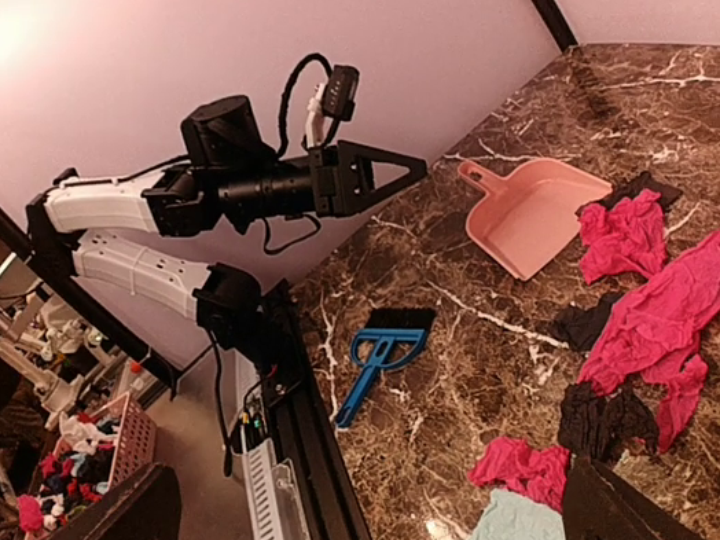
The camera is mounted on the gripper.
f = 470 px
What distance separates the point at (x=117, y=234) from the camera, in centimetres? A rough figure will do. It's roughly 63 cm from the lens.
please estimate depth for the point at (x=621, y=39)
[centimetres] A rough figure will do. I'd estimate 67 cm.
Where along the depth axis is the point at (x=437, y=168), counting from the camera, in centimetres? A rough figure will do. It's roughly 76 cm from the lens.
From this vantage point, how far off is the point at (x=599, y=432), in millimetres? Maybe 273 mm.
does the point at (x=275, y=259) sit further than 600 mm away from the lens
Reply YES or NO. YES
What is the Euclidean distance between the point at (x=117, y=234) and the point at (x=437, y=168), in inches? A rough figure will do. I get 20 in.
